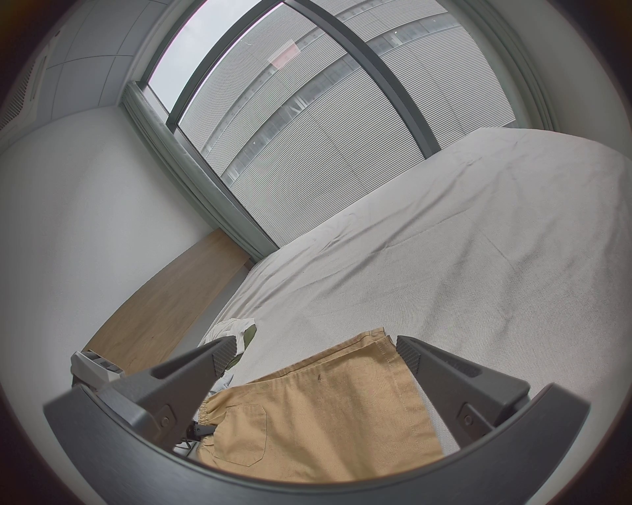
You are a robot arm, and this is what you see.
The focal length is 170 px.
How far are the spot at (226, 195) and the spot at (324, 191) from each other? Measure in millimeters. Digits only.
805
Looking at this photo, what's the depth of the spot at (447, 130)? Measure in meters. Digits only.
0.71
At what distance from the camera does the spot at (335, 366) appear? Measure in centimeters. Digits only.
24
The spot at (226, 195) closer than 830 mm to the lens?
No
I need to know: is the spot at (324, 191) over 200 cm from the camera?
No
